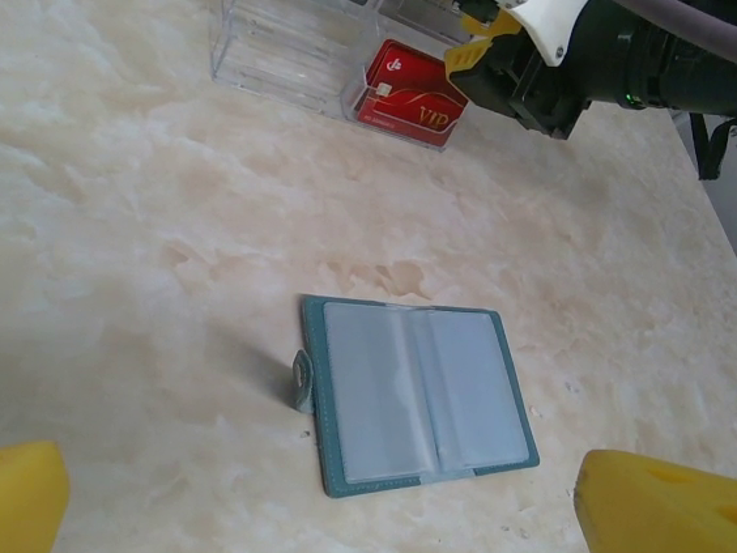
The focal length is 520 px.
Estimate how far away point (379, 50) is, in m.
0.35
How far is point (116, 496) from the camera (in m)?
0.20
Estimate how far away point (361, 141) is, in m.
0.37
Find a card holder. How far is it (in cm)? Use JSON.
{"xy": [418, 391], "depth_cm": 29.0}
